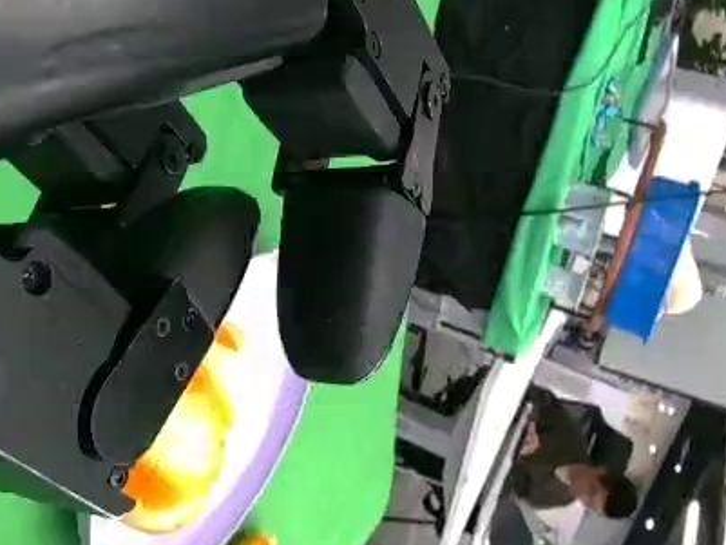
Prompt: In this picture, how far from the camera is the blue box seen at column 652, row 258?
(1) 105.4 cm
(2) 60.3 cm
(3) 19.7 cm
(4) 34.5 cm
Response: 1

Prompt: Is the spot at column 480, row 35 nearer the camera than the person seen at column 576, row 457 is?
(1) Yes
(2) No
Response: 1

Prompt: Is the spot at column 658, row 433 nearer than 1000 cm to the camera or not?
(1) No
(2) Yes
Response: 2

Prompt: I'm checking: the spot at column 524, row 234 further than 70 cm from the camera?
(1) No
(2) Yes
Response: 2

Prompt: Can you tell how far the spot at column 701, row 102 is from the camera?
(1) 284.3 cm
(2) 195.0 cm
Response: 2

